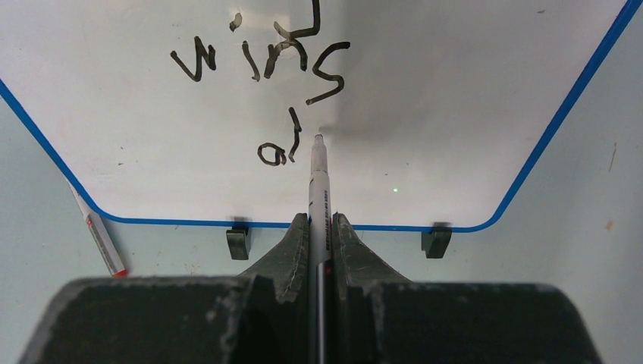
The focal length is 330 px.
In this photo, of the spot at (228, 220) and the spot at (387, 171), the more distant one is the spot at (228, 220).
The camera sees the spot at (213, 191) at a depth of 224 millimetres.
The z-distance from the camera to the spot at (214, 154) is 199 millimetres.
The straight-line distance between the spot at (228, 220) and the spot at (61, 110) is 121 millimetres.
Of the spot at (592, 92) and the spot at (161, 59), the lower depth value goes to the spot at (161, 59).
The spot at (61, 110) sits 178 millimetres from the camera.
